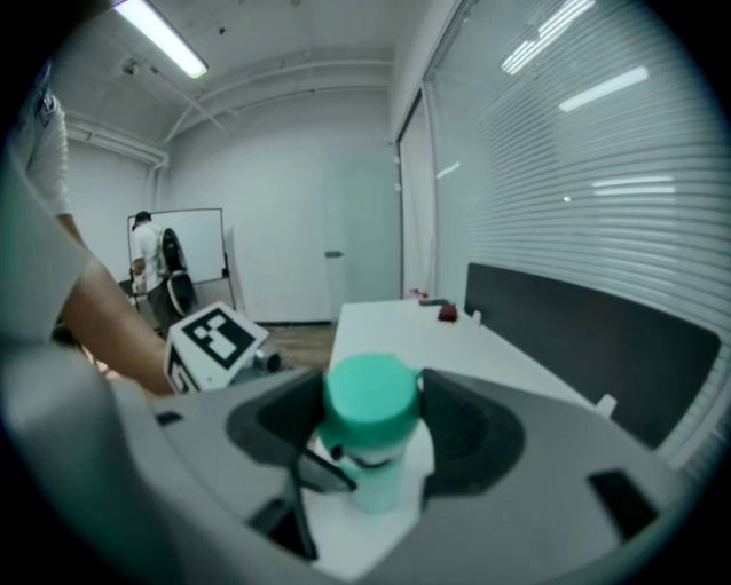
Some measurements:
At what distance from the camera does the spot at pixel (429, 234) appear? (Unit: m) Just the number.
2.20
At what distance from the camera does the spot at pixel (217, 380) appear? (Unit: m) Just the number.
0.10
At what distance from the camera does the spot at pixel (295, 308) appear? (Unit: m) Just the number.
2.38
At what distance from the camera does the spot at pixel (402, 164) appear? (Unit: m) Just the number.
1.88
At what distance from the camera does the spot at pixel (342, 286) appear? (Unit: m) Just the number.
2.09
At what distance from the camera does the spot at pixel (391, 194) appear? (Unit: m) Just the number.
1.80
Find the depth of the spot at pixel (329, 423). (Unit: m) Just the number.
0.08
